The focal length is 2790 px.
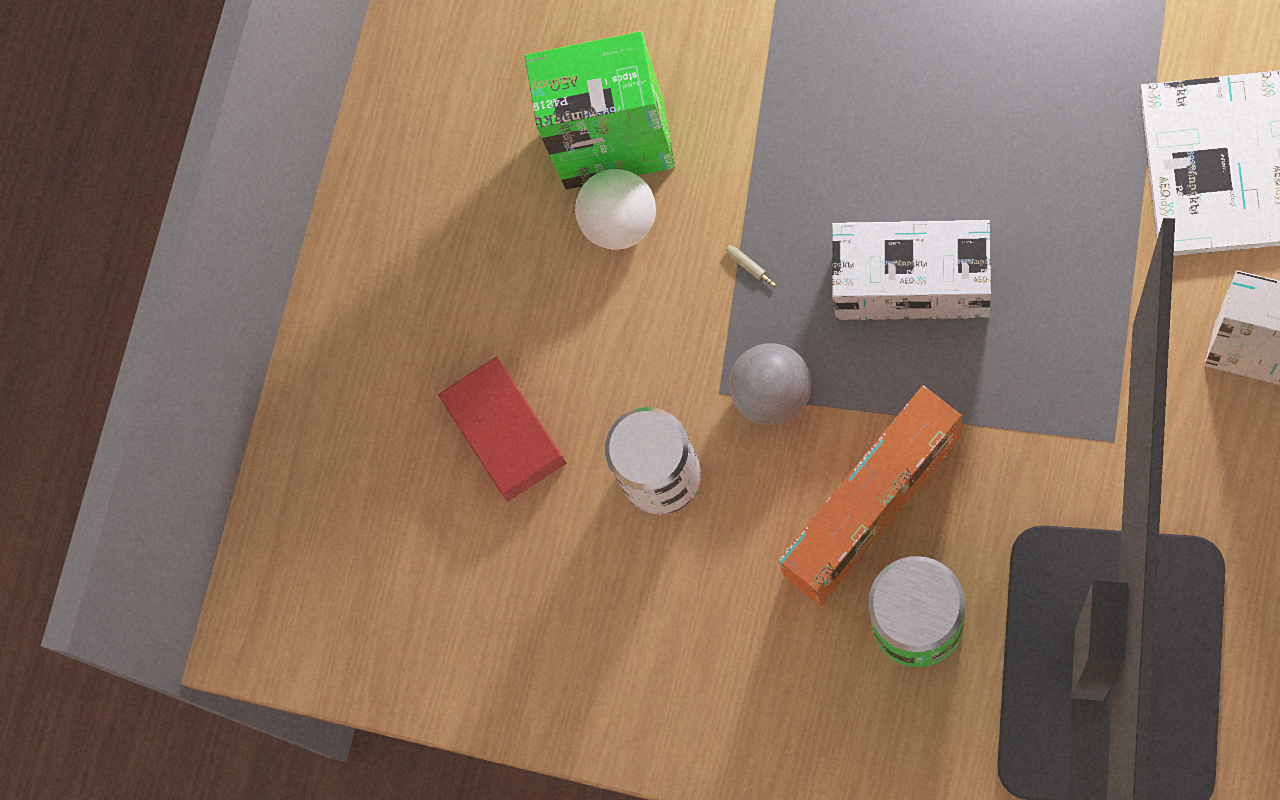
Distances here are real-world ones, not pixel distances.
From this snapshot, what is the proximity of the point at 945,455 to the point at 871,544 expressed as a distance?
3.74 inches

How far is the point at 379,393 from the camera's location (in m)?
2.34

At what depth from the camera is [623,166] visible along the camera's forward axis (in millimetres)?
2321

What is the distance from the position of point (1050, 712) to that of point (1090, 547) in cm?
13.6

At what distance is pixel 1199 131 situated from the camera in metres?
2.29

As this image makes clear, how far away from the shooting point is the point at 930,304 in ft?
7.38

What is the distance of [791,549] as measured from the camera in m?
2.18

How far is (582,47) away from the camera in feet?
7.21

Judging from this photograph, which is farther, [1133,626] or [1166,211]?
[1166,211]

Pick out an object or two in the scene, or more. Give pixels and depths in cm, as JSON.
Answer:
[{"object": "can", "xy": [653, 460], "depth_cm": 217.5}, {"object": "ball", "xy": [770, 384], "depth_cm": 223.4}]

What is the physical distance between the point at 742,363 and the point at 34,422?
1107 millimetres

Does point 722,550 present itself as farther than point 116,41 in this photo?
No

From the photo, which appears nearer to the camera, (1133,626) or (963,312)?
(1133,626)

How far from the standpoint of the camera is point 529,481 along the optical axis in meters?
2.29

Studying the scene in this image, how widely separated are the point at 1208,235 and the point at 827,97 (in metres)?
0.34

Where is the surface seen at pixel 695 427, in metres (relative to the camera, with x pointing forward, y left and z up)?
(2.302, -0.046, -0.023)

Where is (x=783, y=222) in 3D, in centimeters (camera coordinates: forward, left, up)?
(232.9, -12.0, 14.8)

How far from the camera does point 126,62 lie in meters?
3.14
